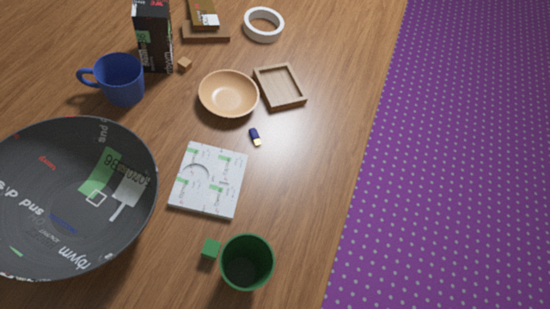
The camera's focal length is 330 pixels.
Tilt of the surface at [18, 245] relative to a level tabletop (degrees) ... 41 degrees
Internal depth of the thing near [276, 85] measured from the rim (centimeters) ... 1.1 centimeters
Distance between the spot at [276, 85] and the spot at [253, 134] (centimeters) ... 13.6 centimeters
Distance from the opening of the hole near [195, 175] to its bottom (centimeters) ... 0.4 centimeters
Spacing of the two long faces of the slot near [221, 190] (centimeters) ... 1.7 centimeters
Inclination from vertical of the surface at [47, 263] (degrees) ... 48 degrees
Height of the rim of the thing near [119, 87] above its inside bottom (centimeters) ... 5.8 centimeters
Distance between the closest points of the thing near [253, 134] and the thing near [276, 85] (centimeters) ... 5.5 centimeters
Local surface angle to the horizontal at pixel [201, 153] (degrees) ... 0 degrees
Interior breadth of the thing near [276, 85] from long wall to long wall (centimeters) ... 6.7 centimeters
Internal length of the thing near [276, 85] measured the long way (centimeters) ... 8.7 centimeters
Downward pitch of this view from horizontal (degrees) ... 59 degrees
